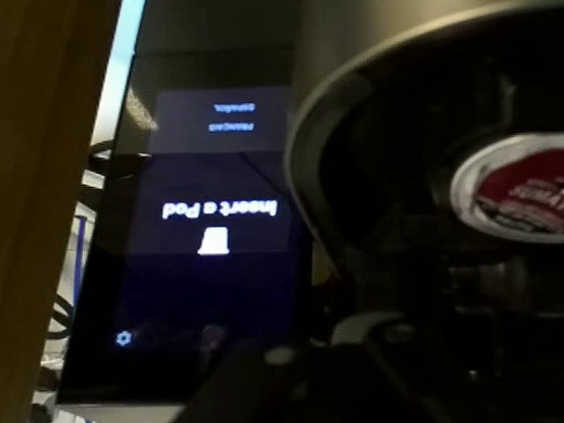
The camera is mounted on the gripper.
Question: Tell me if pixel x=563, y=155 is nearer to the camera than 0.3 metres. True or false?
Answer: True

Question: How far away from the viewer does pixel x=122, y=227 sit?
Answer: Roughly 0.253 metres

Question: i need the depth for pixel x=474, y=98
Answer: Roughly 0.139 metres

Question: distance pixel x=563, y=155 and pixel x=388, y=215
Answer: Roughly 0.056 metres

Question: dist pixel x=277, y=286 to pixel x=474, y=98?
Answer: Roughly 0.109 metres

